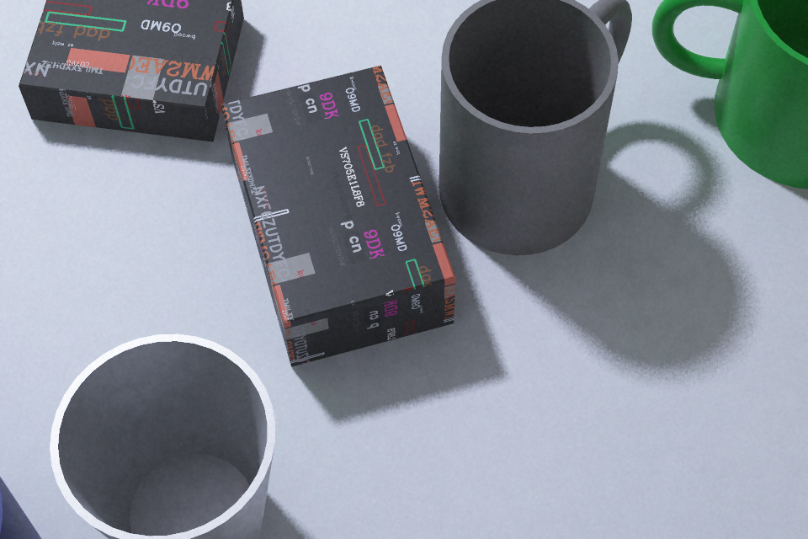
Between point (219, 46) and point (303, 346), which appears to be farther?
point (219, 46)

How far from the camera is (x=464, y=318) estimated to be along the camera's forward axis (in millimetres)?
696

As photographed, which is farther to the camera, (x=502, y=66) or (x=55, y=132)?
(x=55, y=132)

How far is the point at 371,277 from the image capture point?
0.656m

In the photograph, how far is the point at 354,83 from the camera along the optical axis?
703 mm

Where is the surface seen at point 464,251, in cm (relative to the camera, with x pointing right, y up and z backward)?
(2.8, 0.8, -71.2)

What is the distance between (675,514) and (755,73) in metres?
0.195

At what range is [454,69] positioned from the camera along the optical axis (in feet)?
2.191

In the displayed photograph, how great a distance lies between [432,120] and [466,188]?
79 millimetres

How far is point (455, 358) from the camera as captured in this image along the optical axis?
687 mm

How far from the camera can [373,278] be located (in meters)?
0.656

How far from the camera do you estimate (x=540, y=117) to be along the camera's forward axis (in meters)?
0.732

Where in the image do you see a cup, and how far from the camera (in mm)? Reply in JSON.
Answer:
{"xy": [166, 442], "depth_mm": 650}

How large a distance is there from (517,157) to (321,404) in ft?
0.456

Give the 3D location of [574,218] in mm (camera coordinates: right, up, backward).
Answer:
(77, 23, -700)

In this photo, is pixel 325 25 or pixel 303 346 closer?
pixel 303 346

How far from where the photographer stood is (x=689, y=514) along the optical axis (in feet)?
2.137

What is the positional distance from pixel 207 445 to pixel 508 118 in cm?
21.3
